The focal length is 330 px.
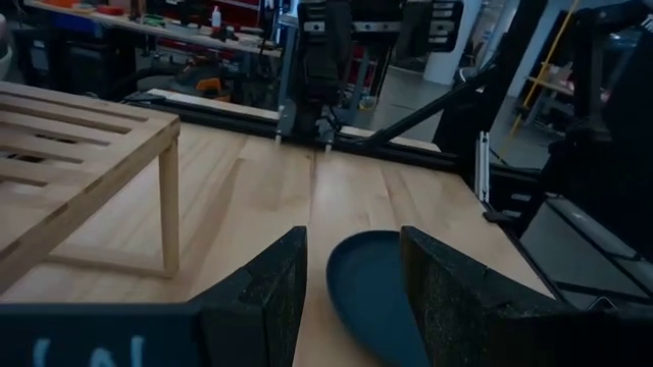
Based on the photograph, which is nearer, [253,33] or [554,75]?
[253,33]

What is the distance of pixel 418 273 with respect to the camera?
0.088 metres

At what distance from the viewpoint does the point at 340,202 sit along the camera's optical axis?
1.768ft

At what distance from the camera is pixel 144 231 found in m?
0.383

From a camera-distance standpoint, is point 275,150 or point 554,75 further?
point 554,75

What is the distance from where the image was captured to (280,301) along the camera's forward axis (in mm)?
68

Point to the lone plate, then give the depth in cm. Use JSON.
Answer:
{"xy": [372, 296], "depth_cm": 35.7}

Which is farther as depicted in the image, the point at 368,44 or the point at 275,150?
the point at 275,150

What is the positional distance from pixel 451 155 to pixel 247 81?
8.210ft

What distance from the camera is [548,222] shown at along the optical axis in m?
2.748

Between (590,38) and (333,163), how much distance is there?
585mm

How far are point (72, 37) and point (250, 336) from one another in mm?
3422

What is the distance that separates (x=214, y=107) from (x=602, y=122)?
853mm

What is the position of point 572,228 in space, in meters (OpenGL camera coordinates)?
(2.046, -0.350, -2.740)

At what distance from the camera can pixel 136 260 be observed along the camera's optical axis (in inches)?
13.25

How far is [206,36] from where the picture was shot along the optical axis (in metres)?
2.843

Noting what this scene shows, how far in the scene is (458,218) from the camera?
0.574 meters

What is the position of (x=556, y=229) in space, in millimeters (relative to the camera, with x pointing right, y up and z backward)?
(1859, -349, -2670)
